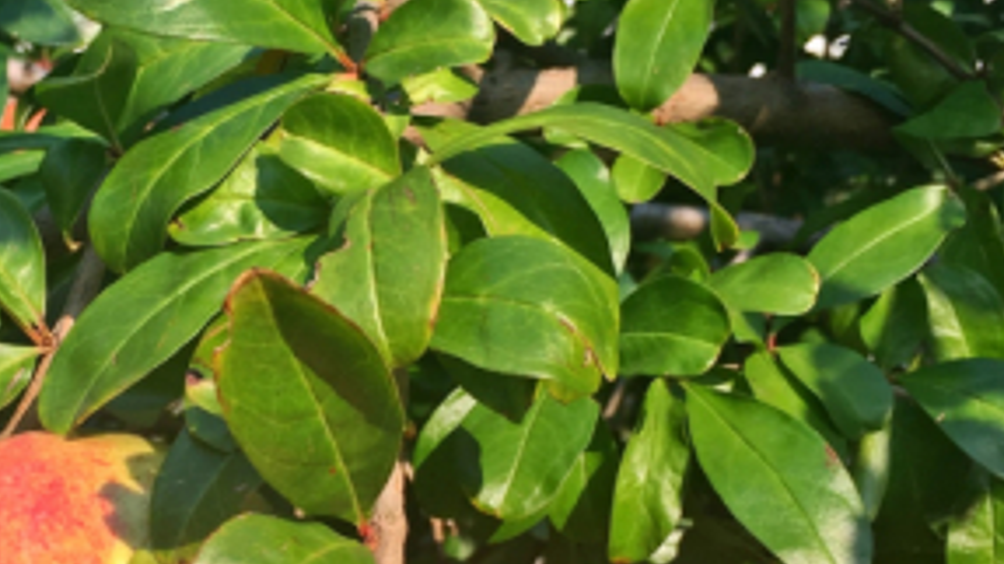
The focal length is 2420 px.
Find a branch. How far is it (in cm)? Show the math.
Position in the image: (704, 99)
Edge pixels: (481, 85), (890, 120)
Span in pixels = √((890 - 481)² + (120 - 85)²) = 410 px
Real span ≈ 9.4 cm
Distance from the camera = focal length · real span / span in pixels = 2420 · 9.4 / 410 = 55.5 cm
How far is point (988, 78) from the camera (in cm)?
54.9
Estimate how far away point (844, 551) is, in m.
0.43
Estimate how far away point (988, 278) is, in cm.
49.3
